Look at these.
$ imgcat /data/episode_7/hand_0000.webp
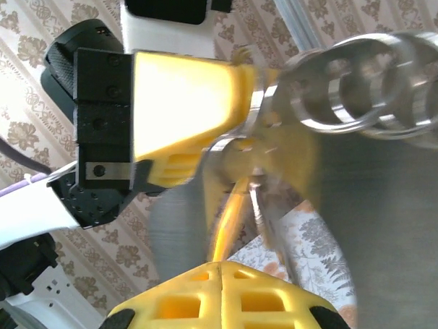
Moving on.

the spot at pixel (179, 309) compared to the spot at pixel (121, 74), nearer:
The spot at pixel (179, 309).
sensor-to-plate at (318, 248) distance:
24.2 in.
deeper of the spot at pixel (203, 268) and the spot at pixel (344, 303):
The spot at pixel (344, 303).
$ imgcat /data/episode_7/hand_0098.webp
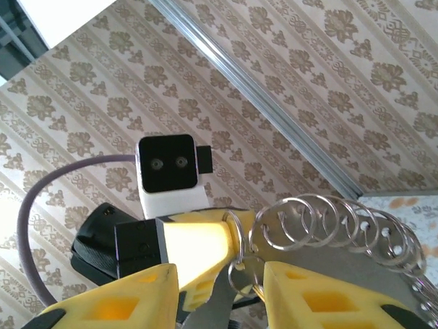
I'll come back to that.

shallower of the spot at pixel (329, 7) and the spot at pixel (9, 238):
The spot at pixel (329, 7).
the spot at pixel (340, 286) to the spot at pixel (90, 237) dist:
8.9 in.
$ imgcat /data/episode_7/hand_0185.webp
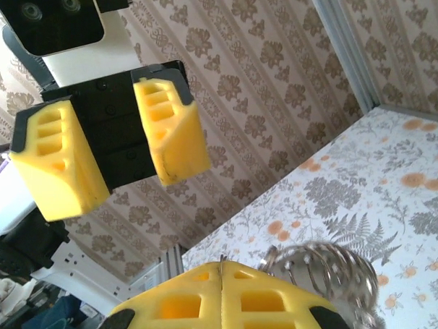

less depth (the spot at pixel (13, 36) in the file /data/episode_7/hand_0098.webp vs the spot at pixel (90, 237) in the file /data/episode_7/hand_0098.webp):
The spot at pixel (90, 237) in the file /data/episode_7/hand_0098.webp.
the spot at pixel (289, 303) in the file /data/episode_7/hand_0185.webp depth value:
2.6 in.
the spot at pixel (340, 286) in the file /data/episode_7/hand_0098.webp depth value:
2.8 in.
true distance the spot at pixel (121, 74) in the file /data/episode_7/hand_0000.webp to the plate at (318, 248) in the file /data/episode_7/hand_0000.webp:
23.3 in.
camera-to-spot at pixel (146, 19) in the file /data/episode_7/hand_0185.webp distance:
25.7 in.
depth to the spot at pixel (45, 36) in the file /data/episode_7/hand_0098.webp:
86.1 in.
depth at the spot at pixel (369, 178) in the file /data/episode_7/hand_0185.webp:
24.7 in.
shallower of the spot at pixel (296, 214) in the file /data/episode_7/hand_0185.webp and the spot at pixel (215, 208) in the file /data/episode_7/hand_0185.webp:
The spot at pixel (296, 214) in the file /data/episode_7/hand_0185.webp.
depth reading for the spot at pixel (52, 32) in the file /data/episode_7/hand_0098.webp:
81.5 in.
